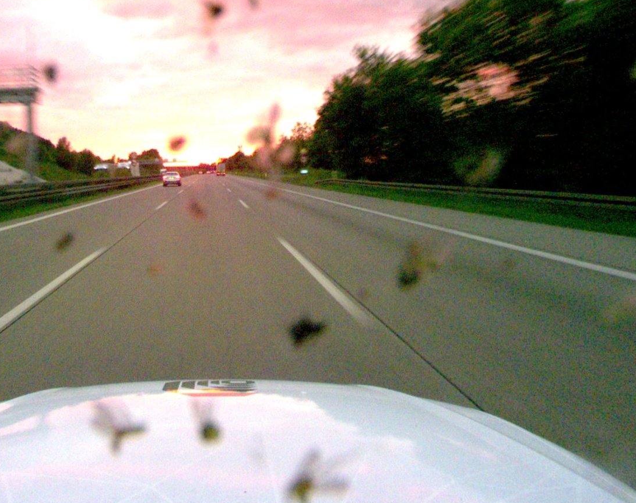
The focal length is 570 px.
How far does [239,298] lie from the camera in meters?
6.85

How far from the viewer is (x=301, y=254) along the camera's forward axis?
34.2 ft

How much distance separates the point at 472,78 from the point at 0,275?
23389mm

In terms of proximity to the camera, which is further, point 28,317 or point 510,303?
point 510,303

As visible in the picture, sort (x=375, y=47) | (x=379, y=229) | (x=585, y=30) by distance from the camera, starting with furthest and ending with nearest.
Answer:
(x=375, y=47), (x=585, y=30), (x=379, y=229)

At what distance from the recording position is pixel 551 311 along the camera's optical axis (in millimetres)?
6643

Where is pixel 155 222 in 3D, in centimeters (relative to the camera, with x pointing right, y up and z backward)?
(-501, 84, -1684)

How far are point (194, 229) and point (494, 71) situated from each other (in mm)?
19285

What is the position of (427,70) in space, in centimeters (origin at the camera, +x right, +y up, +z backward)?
(506, 861, -2775)

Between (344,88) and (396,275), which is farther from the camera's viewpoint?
(344,88)

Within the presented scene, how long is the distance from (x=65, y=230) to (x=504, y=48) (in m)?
20.7

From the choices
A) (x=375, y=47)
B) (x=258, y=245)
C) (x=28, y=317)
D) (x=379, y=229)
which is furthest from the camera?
(x=375, y=47)

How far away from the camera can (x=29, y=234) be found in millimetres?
13391

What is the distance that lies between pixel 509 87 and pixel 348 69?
2273 cm

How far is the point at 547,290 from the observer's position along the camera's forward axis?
25.4 feet

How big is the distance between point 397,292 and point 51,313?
13.5 ft

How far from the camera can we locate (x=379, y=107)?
40183mm

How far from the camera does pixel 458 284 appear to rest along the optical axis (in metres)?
7.98

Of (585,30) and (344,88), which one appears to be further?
(344,88)

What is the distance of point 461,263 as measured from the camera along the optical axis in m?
9.60

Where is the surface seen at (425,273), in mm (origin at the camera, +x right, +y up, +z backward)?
(1433, -259, -8716)

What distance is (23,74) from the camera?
80.8 feet

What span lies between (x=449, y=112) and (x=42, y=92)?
74.3ft
